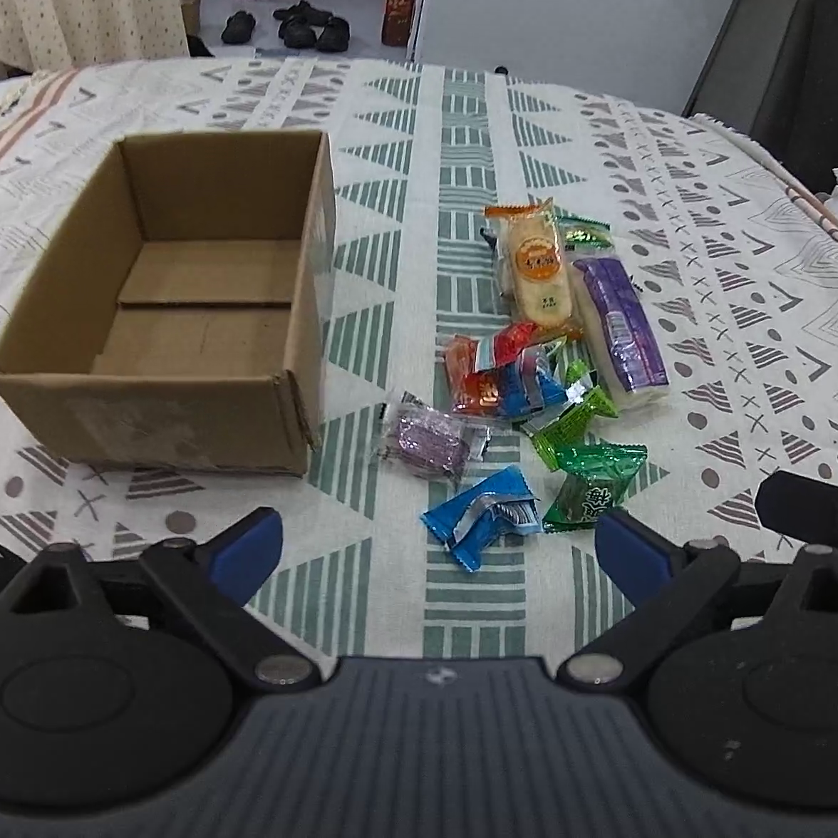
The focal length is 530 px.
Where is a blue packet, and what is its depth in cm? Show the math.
Pixel: (470, 521)
Edge pixels: (444, 545), (532, 494)
Apparent size = √((532 - 444)² + (545 - 494)²) = 102 px
Real size ≈ 5.3 cm
Depth = focal length · real size / apparent size = 530 · 5.3 / 102 = 27.5 cm
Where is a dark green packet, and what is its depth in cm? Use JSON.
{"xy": [601, 469], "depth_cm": 26.6}
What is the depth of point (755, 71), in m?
1.127
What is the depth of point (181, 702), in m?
0.049
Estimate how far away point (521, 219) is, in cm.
33.9
